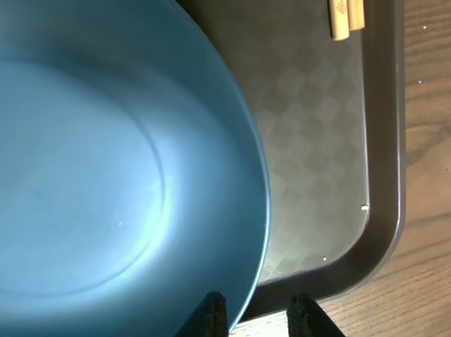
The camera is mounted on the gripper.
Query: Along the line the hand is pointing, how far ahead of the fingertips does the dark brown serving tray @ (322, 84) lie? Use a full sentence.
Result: The axial distance from the jaws to the dark brown serving tray @ (322, 84) is 10.7 centimeters.
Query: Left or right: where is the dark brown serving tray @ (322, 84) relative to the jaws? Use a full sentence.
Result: The dark brown serving tray @ (322, 84) lies to the gripper's right.
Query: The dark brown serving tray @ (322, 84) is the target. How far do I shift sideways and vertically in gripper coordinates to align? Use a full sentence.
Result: The alignment correction needed for the dark brown serving tray @ (322, 84) in the end effector's frame is 3.5 centimeters right and 4.4 centimeters up.
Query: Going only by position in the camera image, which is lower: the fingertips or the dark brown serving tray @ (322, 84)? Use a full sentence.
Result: The fingertips are lower in the camera image.
